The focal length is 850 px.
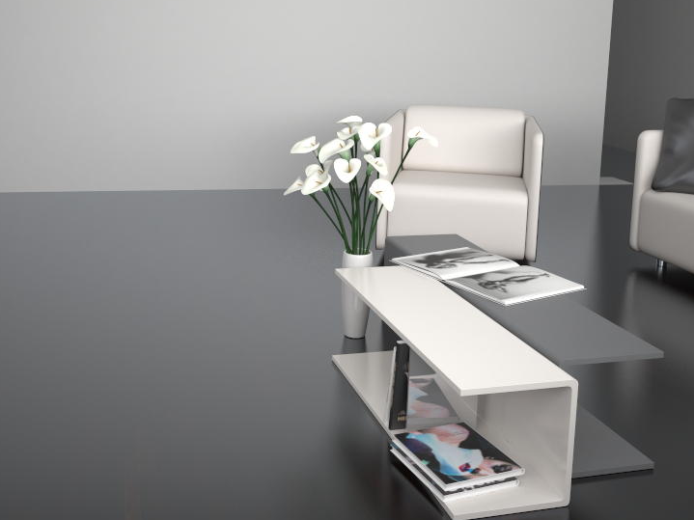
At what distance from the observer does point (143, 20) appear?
5295 millimetres

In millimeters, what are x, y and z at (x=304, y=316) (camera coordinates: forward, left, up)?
(3333, 165, -215)

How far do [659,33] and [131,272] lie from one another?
19.8 ft

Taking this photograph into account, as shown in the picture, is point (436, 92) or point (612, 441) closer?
point (612, 441)

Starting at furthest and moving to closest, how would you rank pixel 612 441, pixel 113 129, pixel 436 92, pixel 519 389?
pixel 436 92, pixel 113 129, pixel 612 441, pixel 519 389

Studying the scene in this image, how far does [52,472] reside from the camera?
2.16 m

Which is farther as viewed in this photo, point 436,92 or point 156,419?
point 436,92

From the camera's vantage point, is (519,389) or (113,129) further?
(113,129)

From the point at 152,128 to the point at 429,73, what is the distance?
195cm

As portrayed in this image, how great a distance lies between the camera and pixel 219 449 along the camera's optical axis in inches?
91.0

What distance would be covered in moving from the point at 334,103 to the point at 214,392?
3477 millimetres

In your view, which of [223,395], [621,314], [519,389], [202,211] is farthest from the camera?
[202,211]

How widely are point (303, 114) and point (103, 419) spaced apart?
3621 millimetres

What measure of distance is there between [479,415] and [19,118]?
12.8 feet

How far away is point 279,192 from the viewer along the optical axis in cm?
571

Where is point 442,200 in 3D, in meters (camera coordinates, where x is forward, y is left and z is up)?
(4.00, -0.45, 0.28)

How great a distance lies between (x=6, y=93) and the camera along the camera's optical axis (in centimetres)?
520

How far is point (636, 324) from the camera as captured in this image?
134 inches

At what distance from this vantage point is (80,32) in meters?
5.22

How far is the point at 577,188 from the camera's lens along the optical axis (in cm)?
629

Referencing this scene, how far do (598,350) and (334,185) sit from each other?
152 inches

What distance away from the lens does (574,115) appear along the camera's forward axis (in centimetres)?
628

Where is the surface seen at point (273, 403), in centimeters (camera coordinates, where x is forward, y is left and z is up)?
(259, 22, -42)
